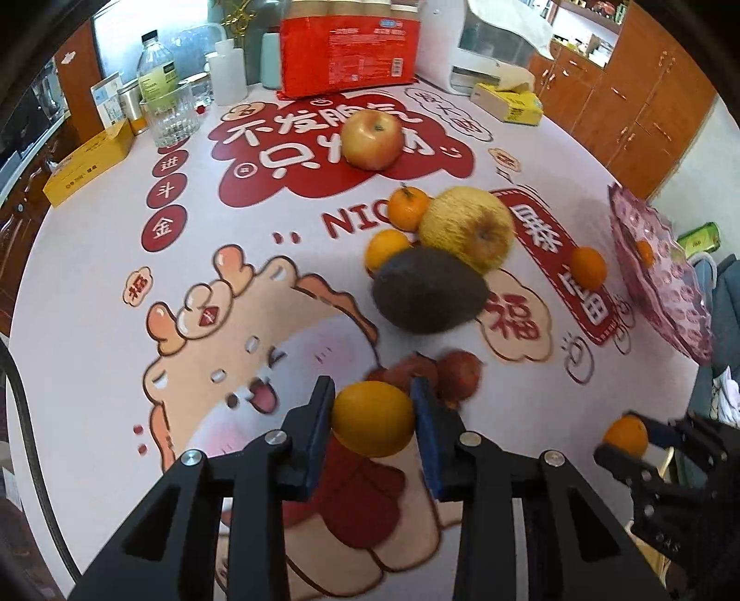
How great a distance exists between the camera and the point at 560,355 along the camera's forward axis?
0.200 meters

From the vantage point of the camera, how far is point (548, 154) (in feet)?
1.245

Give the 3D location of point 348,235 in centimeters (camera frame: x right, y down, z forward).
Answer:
(-1.6, -6.4, 22.8)

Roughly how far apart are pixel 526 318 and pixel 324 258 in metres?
0.171

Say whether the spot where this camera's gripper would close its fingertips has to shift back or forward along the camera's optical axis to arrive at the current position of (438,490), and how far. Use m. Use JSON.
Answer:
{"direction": "back", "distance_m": 0.069}

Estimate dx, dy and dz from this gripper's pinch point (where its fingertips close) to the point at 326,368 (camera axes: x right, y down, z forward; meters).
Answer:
(-0.026, 0.000, 0.046)

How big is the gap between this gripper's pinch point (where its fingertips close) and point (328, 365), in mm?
53

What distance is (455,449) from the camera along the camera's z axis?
0.072 metres

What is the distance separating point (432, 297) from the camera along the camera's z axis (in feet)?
0.515

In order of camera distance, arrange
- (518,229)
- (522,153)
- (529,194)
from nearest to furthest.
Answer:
(518,229) < (529,194) < (522,153)

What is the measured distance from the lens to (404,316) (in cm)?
16.1

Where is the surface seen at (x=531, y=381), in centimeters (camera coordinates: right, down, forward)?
(12.4, 5.2, 18.7)

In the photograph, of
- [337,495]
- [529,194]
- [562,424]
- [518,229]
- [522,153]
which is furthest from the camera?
[522,153]

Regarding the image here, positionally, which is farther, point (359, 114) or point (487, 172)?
point (487, 172)

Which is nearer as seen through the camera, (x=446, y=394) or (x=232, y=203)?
(x=446, y=394)

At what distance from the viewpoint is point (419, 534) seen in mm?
134

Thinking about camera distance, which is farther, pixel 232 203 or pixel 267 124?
pixel 267 124

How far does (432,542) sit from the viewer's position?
0.131 m

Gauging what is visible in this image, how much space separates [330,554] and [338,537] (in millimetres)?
13

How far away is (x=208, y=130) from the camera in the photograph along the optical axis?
0.994ft

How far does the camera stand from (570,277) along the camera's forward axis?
9.52 inches

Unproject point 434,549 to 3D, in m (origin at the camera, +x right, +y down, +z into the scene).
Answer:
(0.041, 0.148, 0.129)

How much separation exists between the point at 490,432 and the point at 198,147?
444mm

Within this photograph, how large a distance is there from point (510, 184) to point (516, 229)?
0.089 m

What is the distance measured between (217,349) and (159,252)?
0.400 feet

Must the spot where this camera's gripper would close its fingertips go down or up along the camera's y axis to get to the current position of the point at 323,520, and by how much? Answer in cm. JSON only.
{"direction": "down", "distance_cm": 8.7}

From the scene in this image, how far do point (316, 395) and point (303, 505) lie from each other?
9.3cm
